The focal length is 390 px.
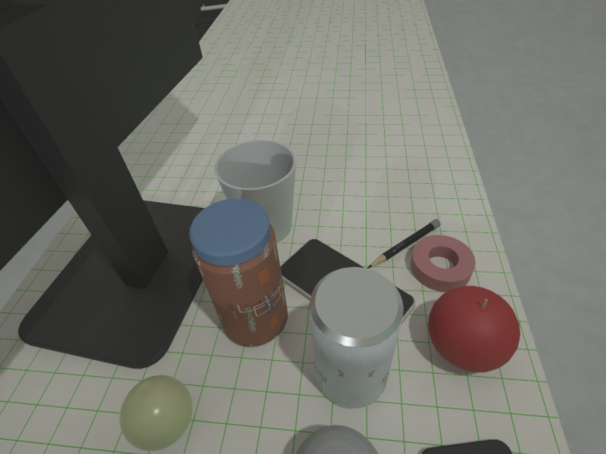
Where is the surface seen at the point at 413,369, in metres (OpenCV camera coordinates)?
(0.103, 0.133, 0.360)

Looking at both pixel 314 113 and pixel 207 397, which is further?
pixel 314 113

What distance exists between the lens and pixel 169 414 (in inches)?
11.76

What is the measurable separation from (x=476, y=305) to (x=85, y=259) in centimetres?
43.1

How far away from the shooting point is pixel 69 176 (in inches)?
12.47

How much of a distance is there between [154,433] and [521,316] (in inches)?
13.90

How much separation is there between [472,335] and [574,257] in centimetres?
111.4

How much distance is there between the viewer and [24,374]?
0.38 meters

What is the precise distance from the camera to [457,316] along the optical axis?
1.063 feet

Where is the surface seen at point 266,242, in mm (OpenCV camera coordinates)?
(-29, 12, 301)

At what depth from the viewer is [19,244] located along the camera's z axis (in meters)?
0.30

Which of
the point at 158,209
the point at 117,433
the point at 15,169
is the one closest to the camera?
the point at 15,169

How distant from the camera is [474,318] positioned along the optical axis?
31.8 cm

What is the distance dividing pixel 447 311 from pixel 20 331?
0.42 meters

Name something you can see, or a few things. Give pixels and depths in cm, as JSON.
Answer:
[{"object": "jar", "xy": [241, 269], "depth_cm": 29.5}, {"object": "ball", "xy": [156, 413], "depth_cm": 29.5}, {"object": "monitor", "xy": [92, 171], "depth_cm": 33.2}]

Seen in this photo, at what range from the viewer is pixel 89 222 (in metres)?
0.36

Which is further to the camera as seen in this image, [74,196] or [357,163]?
[357,163]

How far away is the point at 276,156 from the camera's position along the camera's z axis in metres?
0.46
